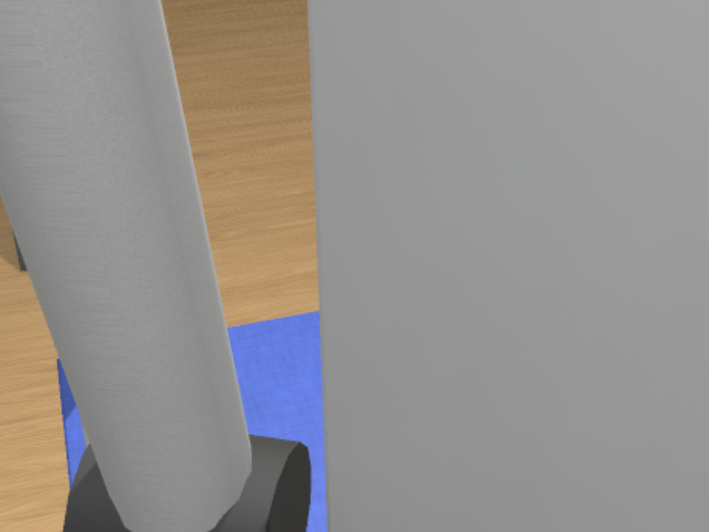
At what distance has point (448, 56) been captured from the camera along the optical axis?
359 mm

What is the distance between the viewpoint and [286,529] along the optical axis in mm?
552

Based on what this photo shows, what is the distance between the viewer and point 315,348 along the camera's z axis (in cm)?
92.2

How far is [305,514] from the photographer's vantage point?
23.10 inches

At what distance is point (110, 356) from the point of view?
1.405 ft

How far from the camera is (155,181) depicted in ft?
1.256

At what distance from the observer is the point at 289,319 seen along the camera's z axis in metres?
0.955

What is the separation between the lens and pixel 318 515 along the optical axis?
775 millimetres
